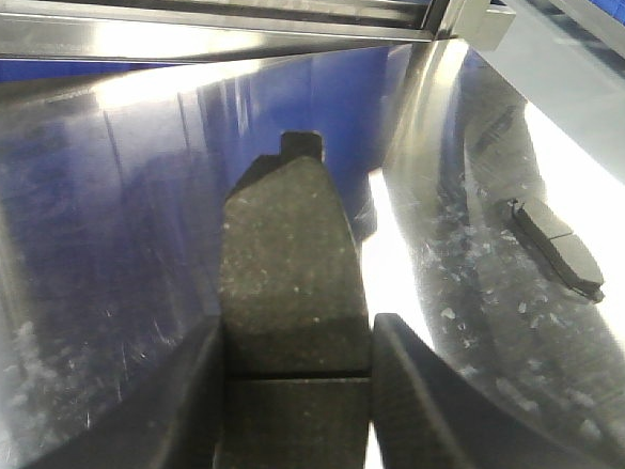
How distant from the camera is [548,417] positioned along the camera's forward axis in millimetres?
376

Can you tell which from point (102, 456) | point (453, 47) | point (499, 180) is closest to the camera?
point (102, 456)

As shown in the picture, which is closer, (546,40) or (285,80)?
(285,80)

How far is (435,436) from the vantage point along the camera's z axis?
0.076 meters

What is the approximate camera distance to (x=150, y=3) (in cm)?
54.9

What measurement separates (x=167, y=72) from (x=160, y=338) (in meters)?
0.315

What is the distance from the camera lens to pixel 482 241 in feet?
1.558

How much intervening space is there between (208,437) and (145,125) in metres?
0.438

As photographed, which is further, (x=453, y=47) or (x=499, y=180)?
(x=453, y=47)

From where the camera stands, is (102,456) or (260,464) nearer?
(102,456)

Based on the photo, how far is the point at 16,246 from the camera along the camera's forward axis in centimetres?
37.8

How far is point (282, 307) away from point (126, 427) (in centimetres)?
4.7

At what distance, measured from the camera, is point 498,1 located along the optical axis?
2.618 feet

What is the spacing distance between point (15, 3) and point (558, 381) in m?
0.552

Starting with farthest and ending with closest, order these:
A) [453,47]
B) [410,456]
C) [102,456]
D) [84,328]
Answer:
1. [453,47]
2. [84,328]
3. [410,456]
4. [102,456]

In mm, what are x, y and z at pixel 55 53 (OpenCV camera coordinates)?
(-248, -174, 503)

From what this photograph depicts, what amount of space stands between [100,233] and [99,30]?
0.231 meters

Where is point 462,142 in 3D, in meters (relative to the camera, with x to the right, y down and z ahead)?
(0.159, -0.098, 0.568)

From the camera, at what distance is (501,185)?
0.532m

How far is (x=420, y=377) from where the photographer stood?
0.090 meters

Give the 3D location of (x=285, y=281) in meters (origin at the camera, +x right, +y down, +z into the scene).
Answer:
(-0.006, 0.010, 0.115)

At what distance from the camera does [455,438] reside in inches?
2.84
